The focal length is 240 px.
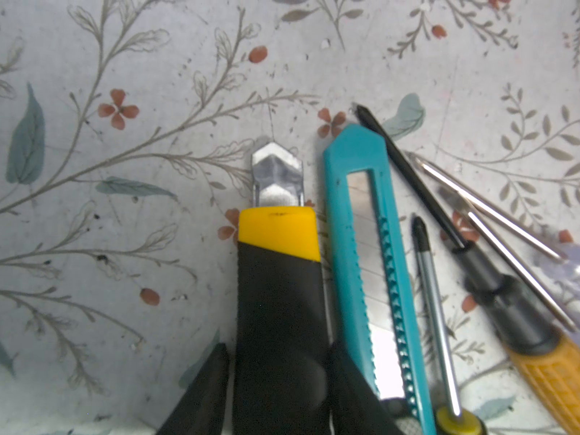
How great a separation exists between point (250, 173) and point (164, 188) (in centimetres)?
3.4

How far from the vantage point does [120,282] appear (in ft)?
0.302

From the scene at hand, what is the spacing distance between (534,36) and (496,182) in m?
0.060

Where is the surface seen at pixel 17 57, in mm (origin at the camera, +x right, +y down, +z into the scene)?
(-103, -57, 87)

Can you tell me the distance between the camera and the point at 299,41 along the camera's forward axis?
9.8 centimetres

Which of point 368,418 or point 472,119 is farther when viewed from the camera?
point 472,119

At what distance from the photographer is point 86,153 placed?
0.090 metres

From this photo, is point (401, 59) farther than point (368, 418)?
Yes

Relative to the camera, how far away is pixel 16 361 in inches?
3.48

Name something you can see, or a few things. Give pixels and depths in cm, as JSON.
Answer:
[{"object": "black-and-yellow utility knife", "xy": [278, 282], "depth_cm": 8.4}, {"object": "orange-handled screwdriver", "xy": [563, 376], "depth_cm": 9.1}, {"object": "teal cutter", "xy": [362, 226], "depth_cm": 10.1}]

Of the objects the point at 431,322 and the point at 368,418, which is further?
the point at 431,322

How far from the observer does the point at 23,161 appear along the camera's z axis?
0.088 m

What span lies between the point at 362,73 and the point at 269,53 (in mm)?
38

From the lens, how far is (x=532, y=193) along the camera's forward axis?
0.110 metres

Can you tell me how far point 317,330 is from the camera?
0.084 metres

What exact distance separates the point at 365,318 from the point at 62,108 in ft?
0.449

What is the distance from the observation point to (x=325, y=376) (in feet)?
0.276

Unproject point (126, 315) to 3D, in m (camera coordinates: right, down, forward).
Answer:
(-0.064, 0.036, 0.093)
